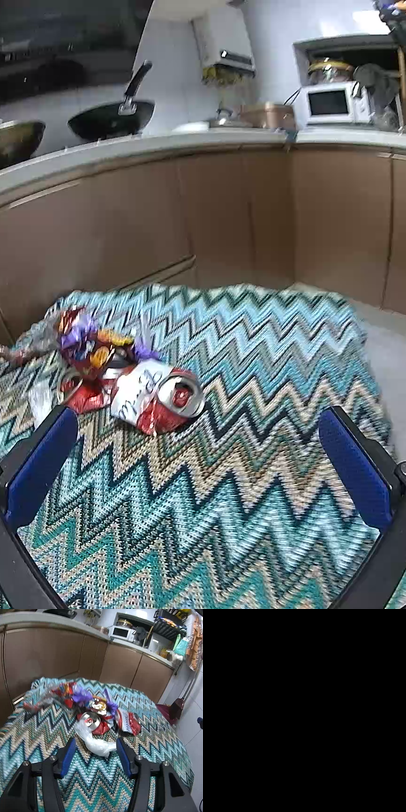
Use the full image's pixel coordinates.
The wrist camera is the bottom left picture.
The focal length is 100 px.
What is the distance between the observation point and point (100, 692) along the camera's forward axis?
403mm

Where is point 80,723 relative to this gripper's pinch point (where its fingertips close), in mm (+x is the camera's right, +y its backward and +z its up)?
(-38, -70, 13)

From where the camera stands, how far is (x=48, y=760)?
65mm

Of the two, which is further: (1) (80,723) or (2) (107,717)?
(2) (107,717)

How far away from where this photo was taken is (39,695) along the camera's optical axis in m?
0.285

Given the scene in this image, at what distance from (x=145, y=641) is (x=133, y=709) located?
1.506 m

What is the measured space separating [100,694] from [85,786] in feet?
1.071

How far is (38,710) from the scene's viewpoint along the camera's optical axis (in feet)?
0.763

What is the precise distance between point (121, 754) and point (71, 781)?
117 millimetres

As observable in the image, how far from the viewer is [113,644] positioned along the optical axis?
3.253 feet

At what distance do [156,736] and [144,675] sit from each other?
1021 mm

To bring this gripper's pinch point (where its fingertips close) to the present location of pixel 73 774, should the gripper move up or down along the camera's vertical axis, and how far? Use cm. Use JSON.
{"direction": "down", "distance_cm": 7.8}

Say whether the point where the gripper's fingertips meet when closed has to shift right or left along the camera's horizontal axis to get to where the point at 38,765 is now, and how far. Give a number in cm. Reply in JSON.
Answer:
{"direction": "left", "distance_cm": 4.8}

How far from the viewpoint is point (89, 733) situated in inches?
7.49

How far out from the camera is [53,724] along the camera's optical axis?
21.5 cm

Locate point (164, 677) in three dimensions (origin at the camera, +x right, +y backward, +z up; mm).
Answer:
(802, -974, 419)

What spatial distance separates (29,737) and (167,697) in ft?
4.057

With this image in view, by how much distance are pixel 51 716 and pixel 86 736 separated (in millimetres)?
119

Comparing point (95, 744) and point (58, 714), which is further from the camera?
point (58, 714)

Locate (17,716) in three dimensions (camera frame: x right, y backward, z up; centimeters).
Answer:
(-22.7, -18.6, -1.3)

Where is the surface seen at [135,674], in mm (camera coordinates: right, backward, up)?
(441, -1109, 457)

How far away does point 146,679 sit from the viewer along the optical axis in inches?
43.01

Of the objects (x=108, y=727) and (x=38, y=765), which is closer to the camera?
(x=38, y=765)

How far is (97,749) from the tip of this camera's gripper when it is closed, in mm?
61

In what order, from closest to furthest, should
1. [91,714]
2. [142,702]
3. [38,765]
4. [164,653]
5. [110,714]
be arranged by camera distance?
[38,765], [91,714], [110,714], [142,702], [164,653]

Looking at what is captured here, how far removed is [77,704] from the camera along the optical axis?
0.251 meters

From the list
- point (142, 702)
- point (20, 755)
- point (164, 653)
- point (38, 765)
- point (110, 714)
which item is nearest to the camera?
point (38, 765)
